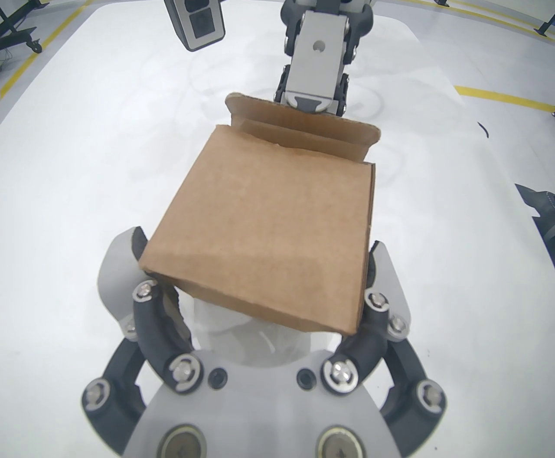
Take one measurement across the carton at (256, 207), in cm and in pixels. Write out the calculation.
Physical size: about 8.1 cm
Edges: (179, 188), (368, 236)
Size in pixels = sqrt((368 - 179)^2 + (236 - 188)^2) = 195 px
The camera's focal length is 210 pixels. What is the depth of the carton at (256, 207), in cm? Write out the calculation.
Depth = focal length * physical size / size in pixels = 210 * 8.1 / 195 = 8.7 cm
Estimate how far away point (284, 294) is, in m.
0.070
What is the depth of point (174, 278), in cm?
7.4
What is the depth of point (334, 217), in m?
0.085
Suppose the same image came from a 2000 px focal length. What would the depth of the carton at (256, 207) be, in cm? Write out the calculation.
Depth = focal length * physical size / size in pixels = 2000 * 8.1 / 195 = 83.1 cm
